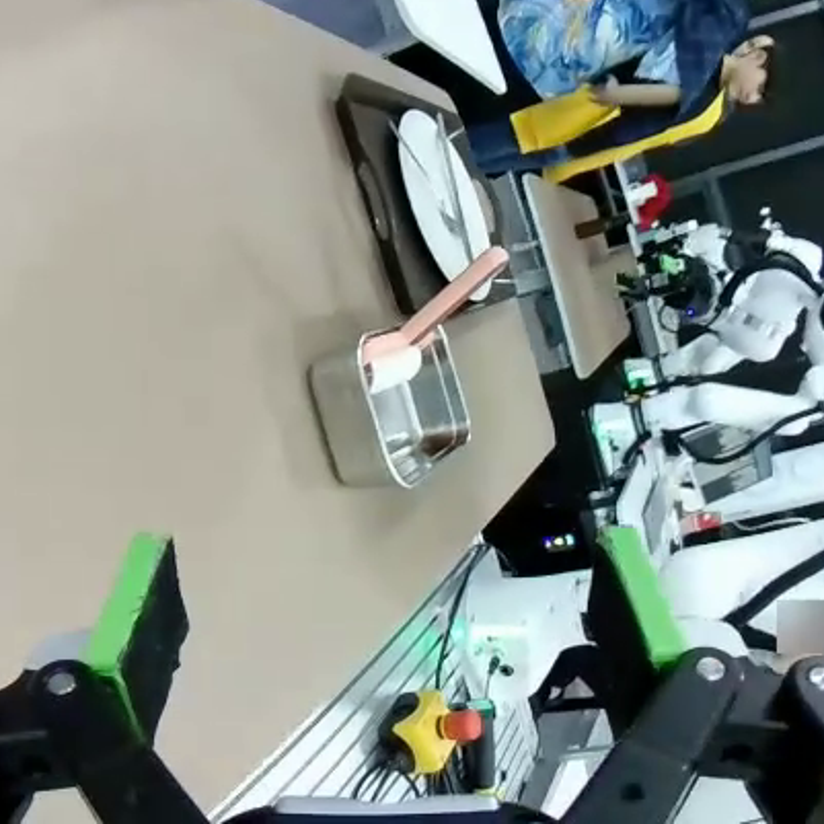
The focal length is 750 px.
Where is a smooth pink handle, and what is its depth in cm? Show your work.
Pixel: (490, 264)
Edge pixels: (410, 339), (500, 249)
Apparent size = sqrt((500 - 410)^2 + (339 - 249)^2) = 127 px
True size: about 10.5 cm
Distance = focal length * true size / apparent size = 750 * 10.5 / 127 = 62.0 cm
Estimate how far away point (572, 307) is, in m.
2.045
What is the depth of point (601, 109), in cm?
181.7
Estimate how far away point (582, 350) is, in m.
2.009
